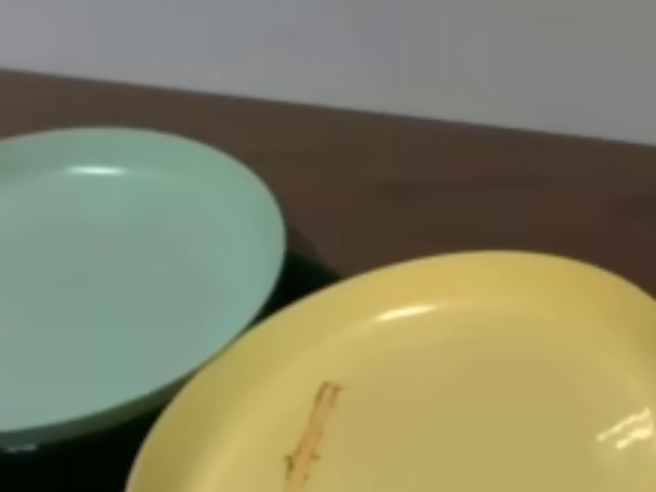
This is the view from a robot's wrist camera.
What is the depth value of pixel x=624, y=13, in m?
Around 0.549 m.
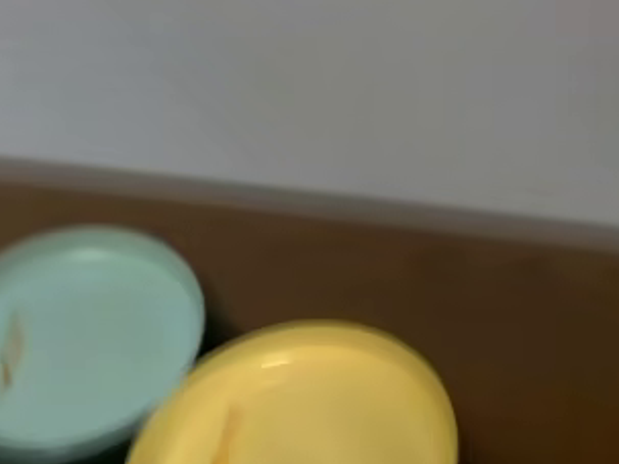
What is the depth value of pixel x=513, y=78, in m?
Around 0.558 m.
